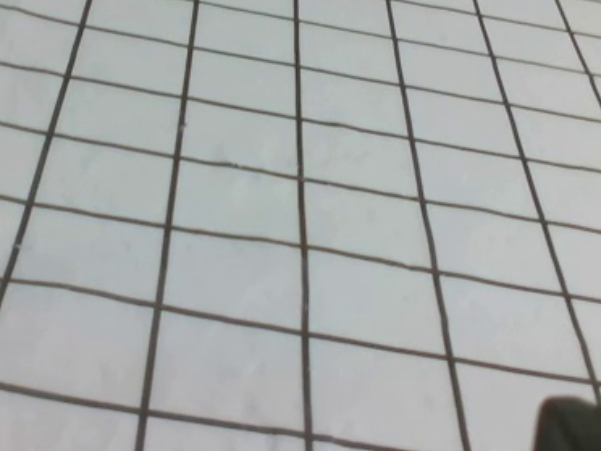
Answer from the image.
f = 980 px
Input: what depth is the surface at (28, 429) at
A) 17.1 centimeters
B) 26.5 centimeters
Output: B)
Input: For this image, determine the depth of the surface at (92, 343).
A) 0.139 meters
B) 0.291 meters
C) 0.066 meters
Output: B)
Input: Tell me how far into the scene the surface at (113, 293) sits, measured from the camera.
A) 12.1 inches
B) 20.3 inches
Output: A)
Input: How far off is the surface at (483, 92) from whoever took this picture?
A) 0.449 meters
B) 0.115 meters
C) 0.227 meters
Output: A)
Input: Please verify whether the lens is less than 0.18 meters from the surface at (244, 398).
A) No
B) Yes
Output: A)
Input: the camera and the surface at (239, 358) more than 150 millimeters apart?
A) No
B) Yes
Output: B)
